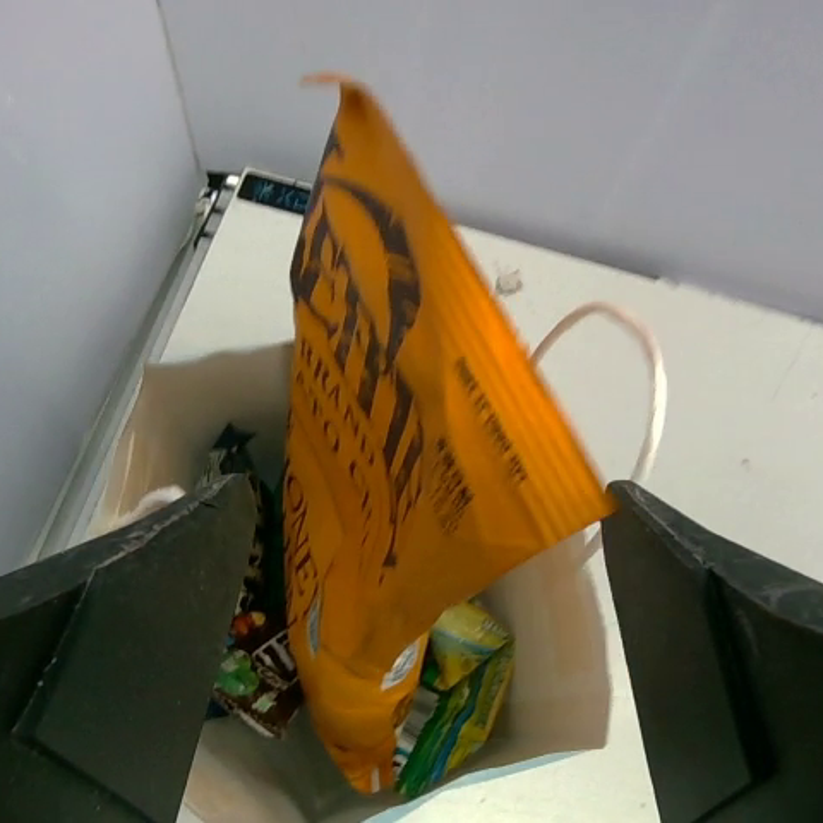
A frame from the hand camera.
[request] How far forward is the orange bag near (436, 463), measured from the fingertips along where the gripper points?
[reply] Approx. 0.3 in
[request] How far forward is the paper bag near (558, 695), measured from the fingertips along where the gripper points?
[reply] Approx. 0.2 in
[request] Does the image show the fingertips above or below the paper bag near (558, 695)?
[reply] Above
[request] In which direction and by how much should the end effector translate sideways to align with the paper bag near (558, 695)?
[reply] Right 2.0 in
